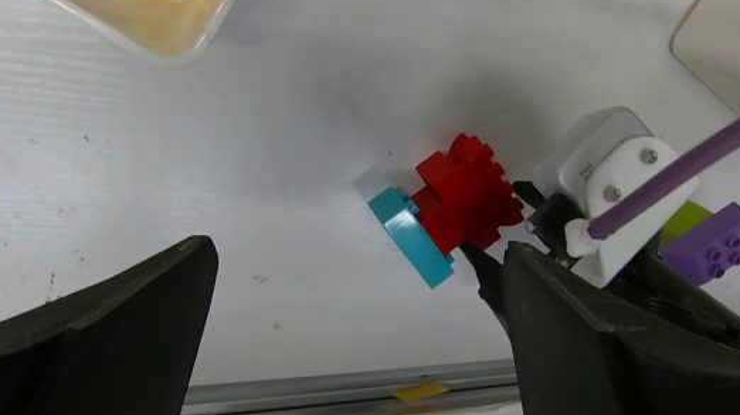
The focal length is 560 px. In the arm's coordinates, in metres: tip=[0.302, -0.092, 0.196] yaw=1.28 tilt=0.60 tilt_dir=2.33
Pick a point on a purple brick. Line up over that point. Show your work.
Purple brick: pixel (709, 248)
Spot straight below the gripper: (259, 103)
Error right in the image ≈ 0.275 m
Error up in the image ≈ -0.098 m
Image right, in the arm's axes = (cos(yaw), sin(yaw)) = (cos(1.28), sin(1.28)) = (0.287, 0.958)
Image up, in the arm's axes = (-sin(yaw), cos(yaw)) = (-0.958, 0.287)
Move = error right × image right + error up × image up = 0.275 × (0.287, 0.958) + (-0.098) × (-0.958, 0.287) = (0.173, 0.235) m
Goal = tip + move = (0.302, -0.092) + (0.173, 0.235) = (0.475, 0.143) m
Distance to move = √(0.173² + 0.235²) = 0.292 m
Already lined up (within 0.02 m)? 0.292 ≥ 0.02, so no
